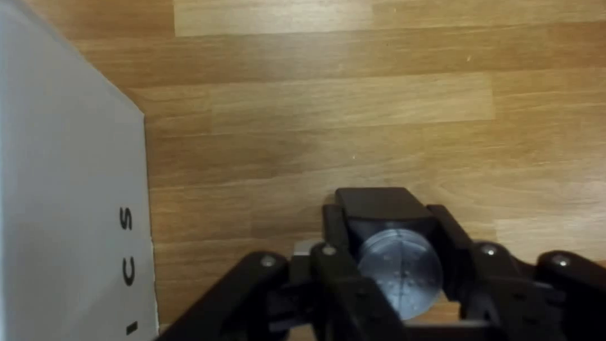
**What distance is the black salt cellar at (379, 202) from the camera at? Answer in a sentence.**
Measured from the camera, the black salt cellar at (379, 202) is 6.4 in away.

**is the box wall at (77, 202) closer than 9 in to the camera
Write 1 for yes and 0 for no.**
1

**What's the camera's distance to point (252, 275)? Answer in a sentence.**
From where the picture was taken, point (252, 275) is about 4.4 in away.

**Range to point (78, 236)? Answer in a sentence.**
Looking through the camera, point (78, 236) is about 5.1 in away.

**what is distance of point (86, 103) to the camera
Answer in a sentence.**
From where the picture was taken, point (86, 103) is about 5.7 in away.

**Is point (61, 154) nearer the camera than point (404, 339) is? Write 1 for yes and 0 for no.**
0

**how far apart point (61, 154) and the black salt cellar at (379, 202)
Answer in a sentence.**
The distance from point (61, 154) to the black salt cellar at (379, 202) is 4.3 in.

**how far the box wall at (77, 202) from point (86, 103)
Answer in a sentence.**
Going straight from the box wall at (77, 202) to point (86, 103) covers 1.4 in.

